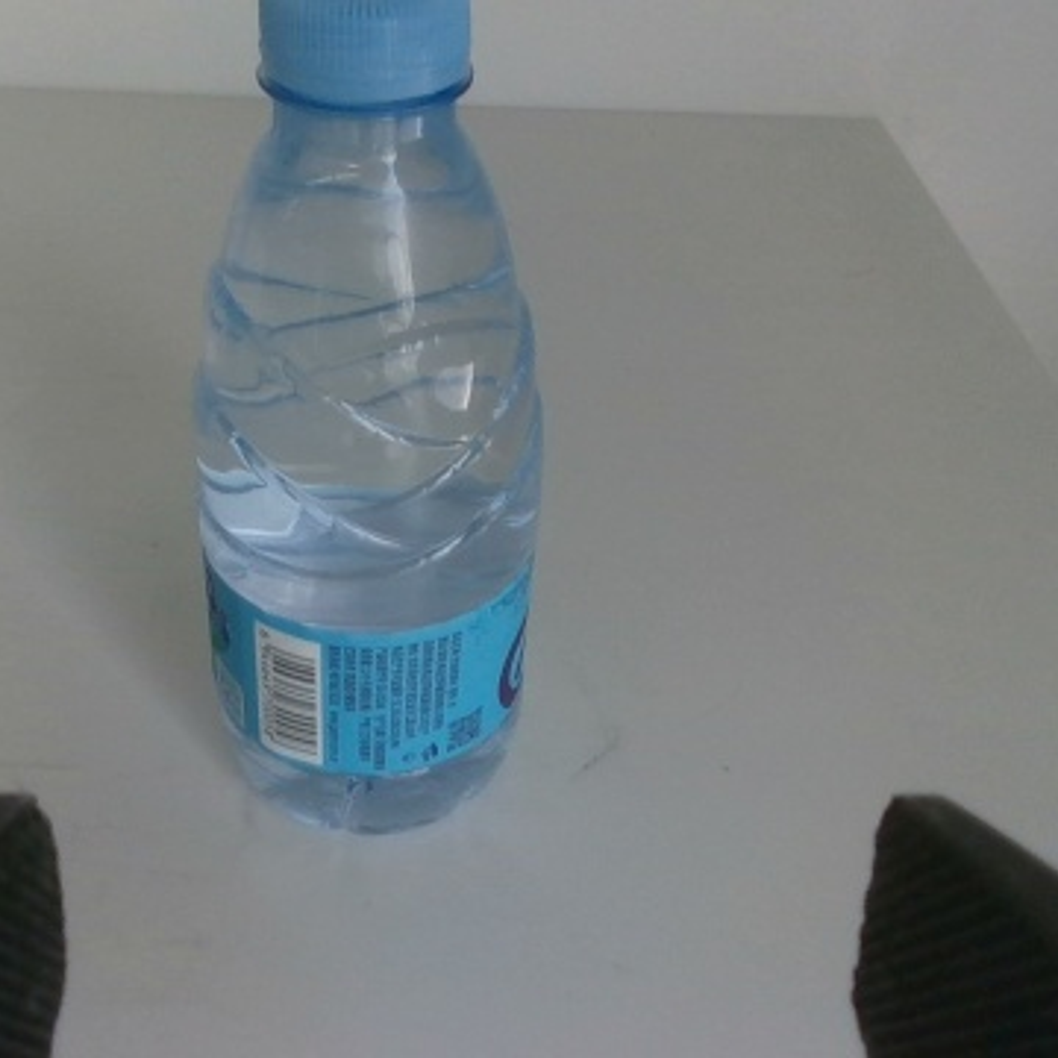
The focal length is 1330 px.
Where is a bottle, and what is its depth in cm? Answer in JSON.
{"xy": [371, 415], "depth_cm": 21.8}
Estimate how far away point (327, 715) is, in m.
0.25
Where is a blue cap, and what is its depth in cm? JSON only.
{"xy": [357, 54], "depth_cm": 19.1}
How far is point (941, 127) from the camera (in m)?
0.61
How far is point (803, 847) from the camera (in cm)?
28.6
